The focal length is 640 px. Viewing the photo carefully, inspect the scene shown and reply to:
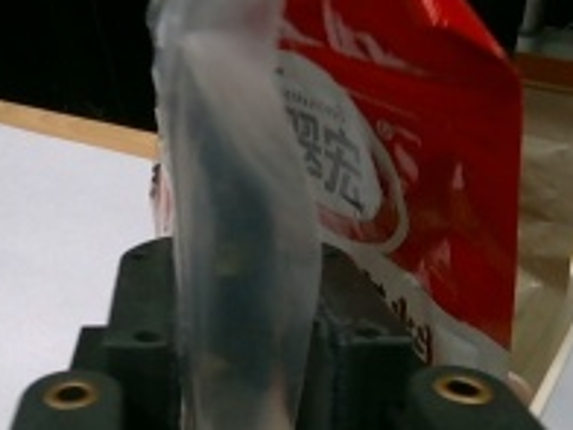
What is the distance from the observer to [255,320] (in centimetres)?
7.7

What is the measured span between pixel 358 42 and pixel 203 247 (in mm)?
98

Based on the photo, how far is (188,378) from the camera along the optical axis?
3.09 inches

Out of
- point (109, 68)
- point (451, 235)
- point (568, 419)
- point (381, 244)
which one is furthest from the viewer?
point (109, 68)

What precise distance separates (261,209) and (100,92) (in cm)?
172.9

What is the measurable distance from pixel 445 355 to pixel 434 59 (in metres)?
0.083

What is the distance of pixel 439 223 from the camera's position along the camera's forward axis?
0.165m

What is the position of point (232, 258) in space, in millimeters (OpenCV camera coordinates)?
(-6, 5, 74)

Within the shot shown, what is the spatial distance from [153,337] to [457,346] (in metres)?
0.120

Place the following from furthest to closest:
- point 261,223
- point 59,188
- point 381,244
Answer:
point 59,188
point 381,244
point 261,223

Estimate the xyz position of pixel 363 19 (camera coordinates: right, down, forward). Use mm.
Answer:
(17, -45, 152)

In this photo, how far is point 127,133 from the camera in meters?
0.622

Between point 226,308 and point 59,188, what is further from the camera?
point 59,188

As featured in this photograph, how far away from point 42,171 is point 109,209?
104 mm

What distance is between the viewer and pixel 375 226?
7.35 inches

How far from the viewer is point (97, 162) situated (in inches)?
21.31

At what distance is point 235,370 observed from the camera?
0.257 feet

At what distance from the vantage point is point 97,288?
391mm

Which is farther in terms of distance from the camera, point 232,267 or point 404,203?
point 404,203

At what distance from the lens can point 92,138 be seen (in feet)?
2.010

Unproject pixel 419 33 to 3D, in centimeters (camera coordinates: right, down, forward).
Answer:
(2.7, -3.8, 14.3)

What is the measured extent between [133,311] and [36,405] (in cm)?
2.1

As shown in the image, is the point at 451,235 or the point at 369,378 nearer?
the point at 369,378
